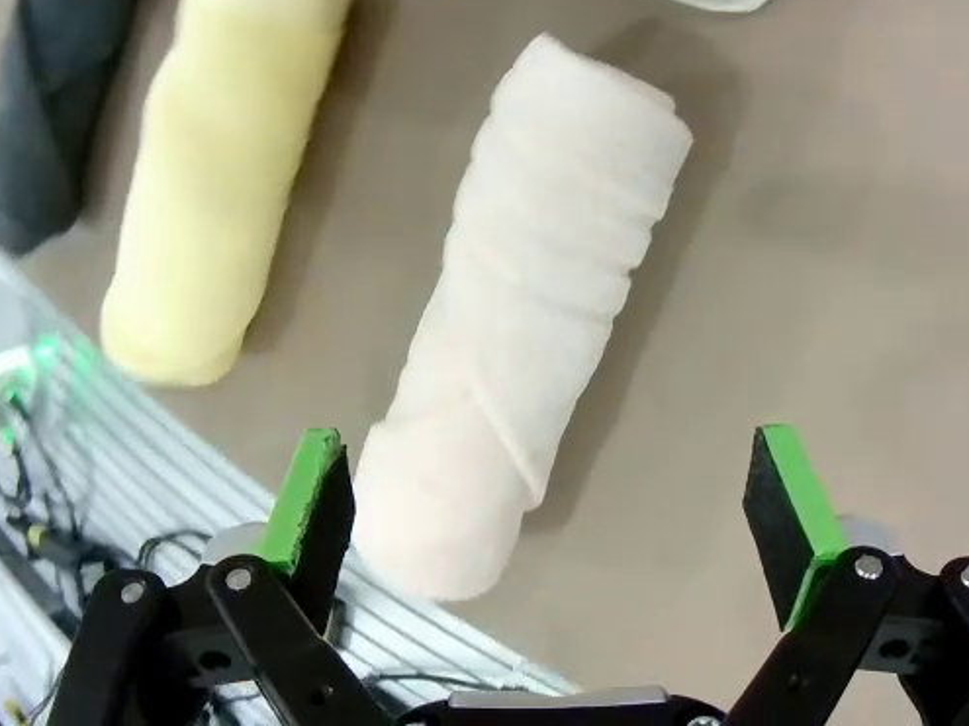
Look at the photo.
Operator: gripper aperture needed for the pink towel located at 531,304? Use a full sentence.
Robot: In reality, the pink towel located at 531,304 is 6.6 cm wide.
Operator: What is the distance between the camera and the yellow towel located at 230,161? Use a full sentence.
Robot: Measured from the camera, the yellow towel located at 230,161 is 29.4 cm away.
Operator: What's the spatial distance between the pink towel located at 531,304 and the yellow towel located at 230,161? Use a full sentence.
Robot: Taking depth into account, the pink towel located at 531,304 and the yellow towel located at 230,161 are 16.0 cm apart.
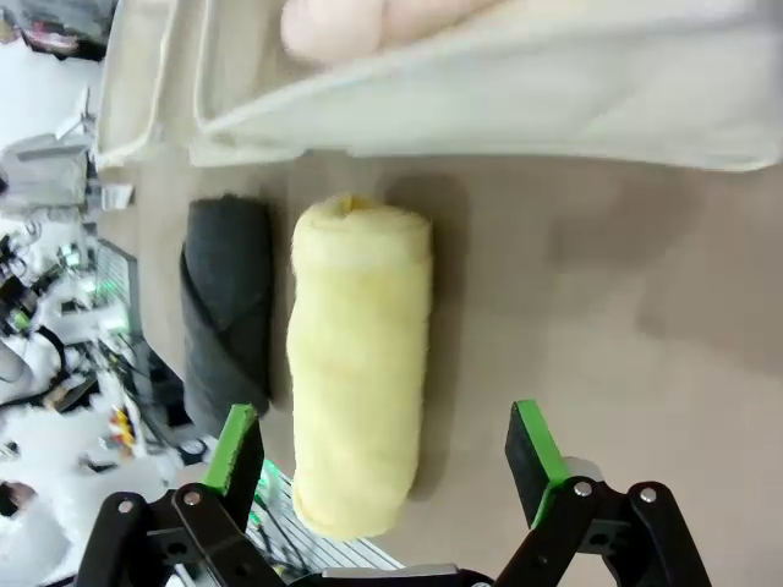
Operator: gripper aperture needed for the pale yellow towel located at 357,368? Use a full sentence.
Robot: In reality, the pale yellow towel located at 357,368 is 8.0 cm wide.
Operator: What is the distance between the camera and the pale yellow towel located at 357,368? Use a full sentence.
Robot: Measured from the camera, the pale yellow towel located at 357,368 is 23.5 cm away.
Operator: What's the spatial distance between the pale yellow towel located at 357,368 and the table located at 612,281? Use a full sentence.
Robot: Taking depth into account, the pale yellow towel located at 357,368 and the table located at 612,281 are 13.7 cm apart.
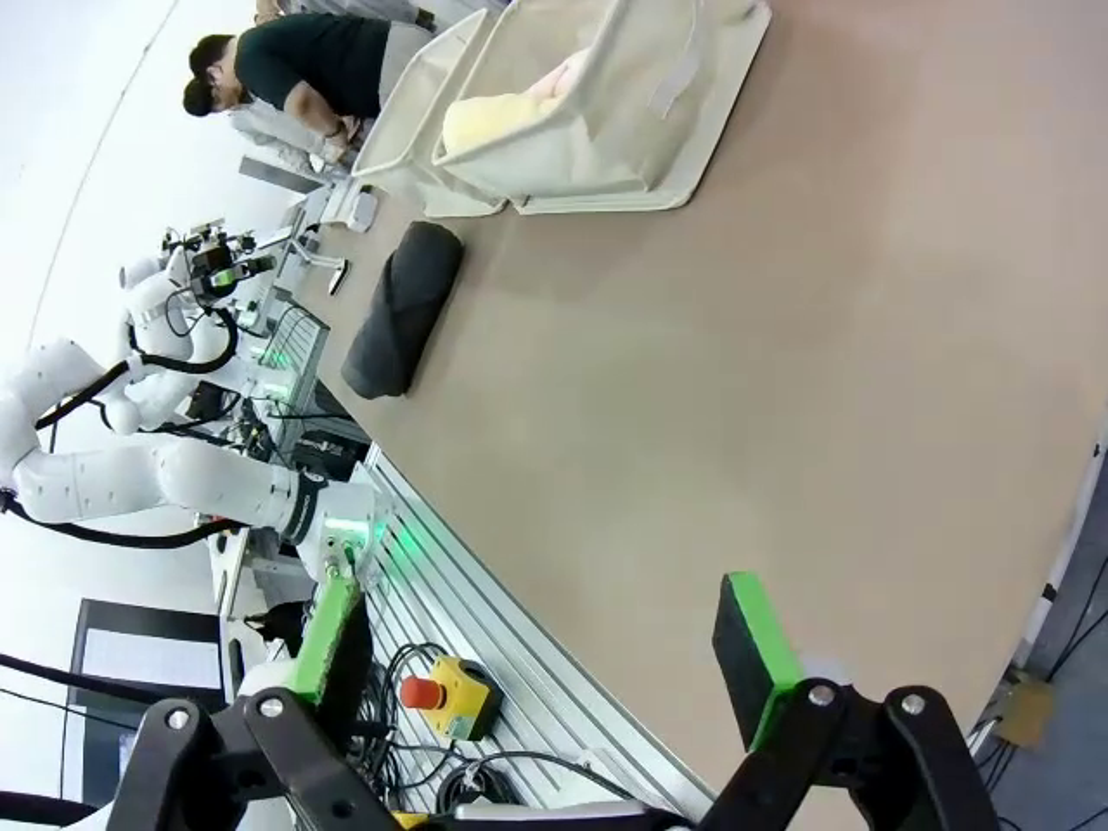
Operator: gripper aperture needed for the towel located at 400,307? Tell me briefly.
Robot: In reality, the towel located at 400,307 is 8.0 cm wide.
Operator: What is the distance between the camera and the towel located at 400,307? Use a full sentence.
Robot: Measured from the camera, the towel located at 400,307 is 71.3 cm away.
